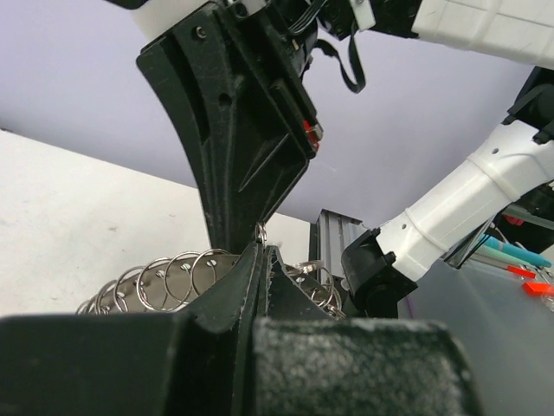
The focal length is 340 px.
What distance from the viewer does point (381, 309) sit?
1.320 ft

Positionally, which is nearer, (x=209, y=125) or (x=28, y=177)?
(x=209, y=125)

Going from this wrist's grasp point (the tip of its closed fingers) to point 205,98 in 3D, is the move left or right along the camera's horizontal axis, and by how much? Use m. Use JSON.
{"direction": "left", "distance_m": 0.030}

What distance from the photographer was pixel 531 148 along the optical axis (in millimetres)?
317

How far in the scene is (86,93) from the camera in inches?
26.21

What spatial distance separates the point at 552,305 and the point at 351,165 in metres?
0.507

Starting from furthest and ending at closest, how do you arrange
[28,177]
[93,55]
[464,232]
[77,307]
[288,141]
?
1. [93,55]
2. [28,177]
3. [77,307]
4. [464,232]
5. [288,141]

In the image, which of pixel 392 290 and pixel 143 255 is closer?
pixel 392 290

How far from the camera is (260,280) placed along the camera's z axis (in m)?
0.101

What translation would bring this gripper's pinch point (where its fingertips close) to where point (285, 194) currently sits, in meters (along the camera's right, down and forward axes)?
(0.011, -0.027, 0.048)

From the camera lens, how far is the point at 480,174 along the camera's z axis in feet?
1.134

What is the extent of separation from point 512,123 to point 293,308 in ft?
1.216

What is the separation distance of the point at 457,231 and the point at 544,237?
4.115ft

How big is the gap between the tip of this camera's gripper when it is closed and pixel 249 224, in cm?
3.4

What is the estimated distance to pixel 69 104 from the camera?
681 millimetres

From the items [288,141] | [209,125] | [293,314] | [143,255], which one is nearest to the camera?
[293,314]

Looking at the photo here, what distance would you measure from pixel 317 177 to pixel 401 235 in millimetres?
330

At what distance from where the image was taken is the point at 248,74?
17.3 cm

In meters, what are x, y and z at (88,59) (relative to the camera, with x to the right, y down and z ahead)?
(-0.349, -0.285, 0.631)

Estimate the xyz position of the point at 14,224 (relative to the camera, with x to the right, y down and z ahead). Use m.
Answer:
(-0.371, 0.017, 0.479)

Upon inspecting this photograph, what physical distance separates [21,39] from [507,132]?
0.799m

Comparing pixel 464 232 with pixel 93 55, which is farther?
pixel 93 55

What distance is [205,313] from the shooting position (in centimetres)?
7.6

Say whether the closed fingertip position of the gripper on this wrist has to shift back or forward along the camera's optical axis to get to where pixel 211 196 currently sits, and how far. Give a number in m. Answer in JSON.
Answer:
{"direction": "forward", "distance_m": 0.027}

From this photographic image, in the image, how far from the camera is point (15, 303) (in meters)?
0.385

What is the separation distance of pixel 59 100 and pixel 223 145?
26.73 inches

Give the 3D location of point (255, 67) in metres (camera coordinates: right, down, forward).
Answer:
(-0.010, -0.074, 0.175)
